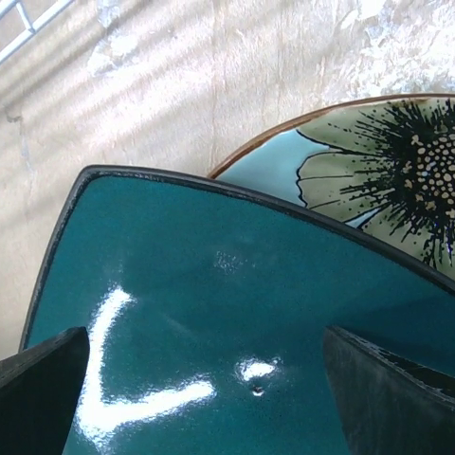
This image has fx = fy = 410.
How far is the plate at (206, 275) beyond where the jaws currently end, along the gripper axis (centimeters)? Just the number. 1.7
